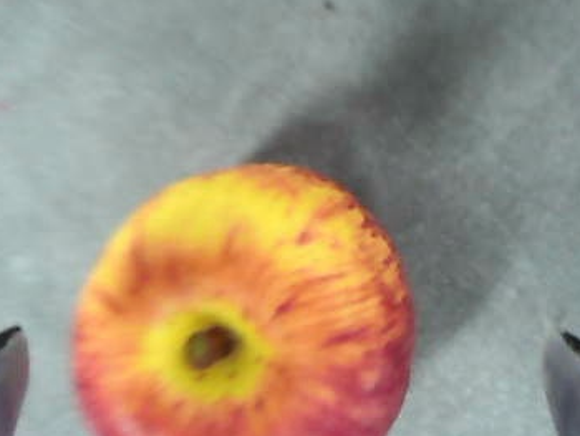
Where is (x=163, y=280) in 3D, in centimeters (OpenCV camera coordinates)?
(-2.4, 1.2, 14.4)

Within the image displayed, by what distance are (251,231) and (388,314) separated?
3.0 centimetres

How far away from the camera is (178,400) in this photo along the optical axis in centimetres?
14.5

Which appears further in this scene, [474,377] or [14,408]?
[474,377]

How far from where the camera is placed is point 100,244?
0.214m

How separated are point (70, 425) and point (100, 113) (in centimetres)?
9.0

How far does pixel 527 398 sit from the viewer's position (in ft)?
0.650

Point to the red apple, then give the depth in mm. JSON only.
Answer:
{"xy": [242, 340], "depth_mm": 143}

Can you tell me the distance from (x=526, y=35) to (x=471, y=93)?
20mm

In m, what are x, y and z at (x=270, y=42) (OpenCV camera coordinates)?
(-0.005, -0.048, 0.203)

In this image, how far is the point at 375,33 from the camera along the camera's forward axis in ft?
0.651

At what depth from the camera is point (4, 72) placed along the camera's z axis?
0.215m

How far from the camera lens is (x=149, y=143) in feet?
0.687

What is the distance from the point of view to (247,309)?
0.140 meters

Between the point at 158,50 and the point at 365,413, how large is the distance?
11.8 centimetres

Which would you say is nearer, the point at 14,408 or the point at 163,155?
the point at 14,408

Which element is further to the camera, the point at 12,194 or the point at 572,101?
the point at 12,194

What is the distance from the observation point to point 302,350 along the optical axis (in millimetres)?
139
